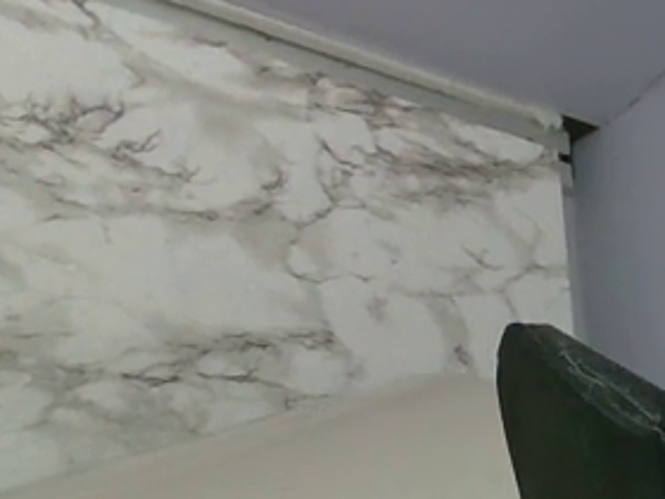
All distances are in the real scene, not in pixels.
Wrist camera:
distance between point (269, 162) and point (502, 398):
16.9 in.
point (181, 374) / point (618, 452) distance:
15.7 in.
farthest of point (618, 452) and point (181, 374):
Point (181, 374).
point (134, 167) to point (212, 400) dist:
5.5 in.
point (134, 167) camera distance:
20.7 in.
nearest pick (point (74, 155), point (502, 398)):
Point (502, 398).
